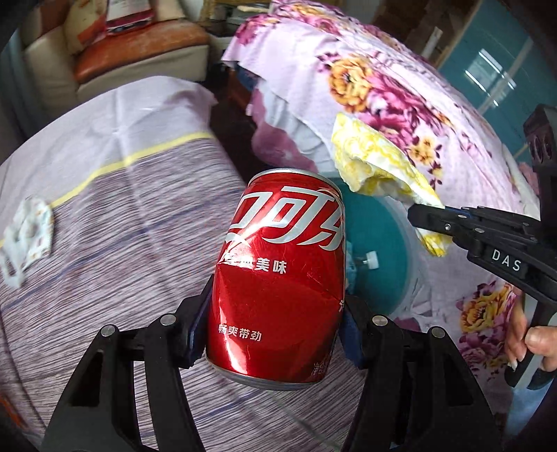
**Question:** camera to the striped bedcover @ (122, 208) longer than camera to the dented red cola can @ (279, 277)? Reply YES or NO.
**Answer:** YES

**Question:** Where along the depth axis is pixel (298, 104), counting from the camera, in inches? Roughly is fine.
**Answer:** That's 16 inches.

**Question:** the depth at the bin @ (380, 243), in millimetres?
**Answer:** 358 millimetres from the camera.

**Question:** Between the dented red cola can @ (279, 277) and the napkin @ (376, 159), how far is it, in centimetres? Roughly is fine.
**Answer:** About 11 centimetres, straight-line.

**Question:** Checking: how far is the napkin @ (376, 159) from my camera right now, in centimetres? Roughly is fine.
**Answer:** Depth: 13 centimetres.

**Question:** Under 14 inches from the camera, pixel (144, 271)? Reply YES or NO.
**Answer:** YES

